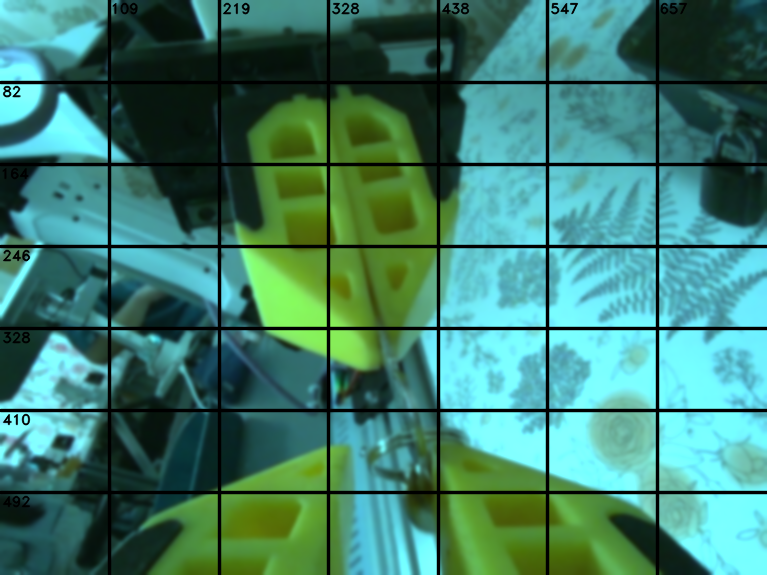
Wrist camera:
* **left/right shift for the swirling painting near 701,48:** 14.9 cm right
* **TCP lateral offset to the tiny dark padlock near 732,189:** 17.3 cm right
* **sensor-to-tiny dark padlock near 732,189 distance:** 23.1 cm
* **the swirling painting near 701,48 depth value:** 21.9 cm
